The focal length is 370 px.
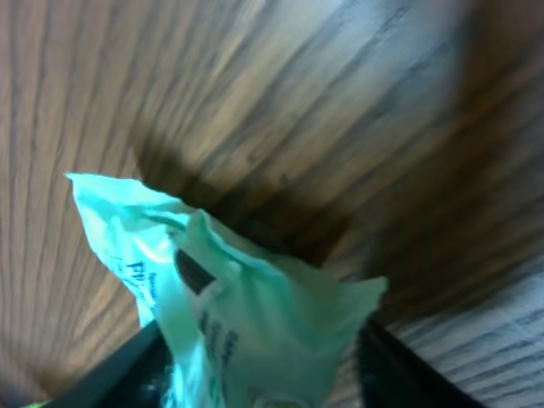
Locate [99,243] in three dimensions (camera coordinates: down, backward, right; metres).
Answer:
(0.010, -0.091, -0.043)

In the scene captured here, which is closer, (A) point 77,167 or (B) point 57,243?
(A) point 77,167

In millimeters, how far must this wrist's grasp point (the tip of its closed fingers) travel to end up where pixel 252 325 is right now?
19

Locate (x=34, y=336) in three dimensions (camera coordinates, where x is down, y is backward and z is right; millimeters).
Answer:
(78, -213, -141)

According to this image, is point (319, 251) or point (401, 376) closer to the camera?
point (401, 376)

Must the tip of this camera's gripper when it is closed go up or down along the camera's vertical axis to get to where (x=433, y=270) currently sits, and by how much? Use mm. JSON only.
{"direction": "up", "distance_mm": 20}

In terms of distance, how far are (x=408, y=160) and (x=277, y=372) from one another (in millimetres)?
51

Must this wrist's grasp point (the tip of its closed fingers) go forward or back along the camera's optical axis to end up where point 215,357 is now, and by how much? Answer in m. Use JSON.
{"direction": "back", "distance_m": 0.019}

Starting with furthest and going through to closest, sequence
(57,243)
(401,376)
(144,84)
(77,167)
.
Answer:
1. (57,243)
2. (77,167)
3. (144,84)
4. (401,376)

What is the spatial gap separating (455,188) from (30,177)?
5.39 inches

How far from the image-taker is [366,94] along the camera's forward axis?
0.228ft

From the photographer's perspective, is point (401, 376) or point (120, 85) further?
point (120, 85)

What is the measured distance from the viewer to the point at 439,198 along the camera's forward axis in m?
0.074

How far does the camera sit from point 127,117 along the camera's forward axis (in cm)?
9.7

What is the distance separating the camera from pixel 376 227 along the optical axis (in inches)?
3.27

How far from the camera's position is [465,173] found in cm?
7.0

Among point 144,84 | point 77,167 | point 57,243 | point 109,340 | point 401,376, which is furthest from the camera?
point 109,340

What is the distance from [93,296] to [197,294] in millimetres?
100

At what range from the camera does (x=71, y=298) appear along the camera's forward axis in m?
0.166

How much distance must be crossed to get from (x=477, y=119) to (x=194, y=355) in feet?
0.233

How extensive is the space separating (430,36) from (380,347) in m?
0.060

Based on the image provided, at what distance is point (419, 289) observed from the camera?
0.285ft

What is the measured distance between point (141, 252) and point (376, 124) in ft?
0.191

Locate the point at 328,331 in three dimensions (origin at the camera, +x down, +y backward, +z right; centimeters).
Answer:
(2.8, -8.0, 1.2)

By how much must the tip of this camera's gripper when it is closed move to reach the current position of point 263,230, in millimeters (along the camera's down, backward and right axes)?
(-27, -2, 1)

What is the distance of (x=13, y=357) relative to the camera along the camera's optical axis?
25.5 cm

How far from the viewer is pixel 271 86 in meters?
0.076
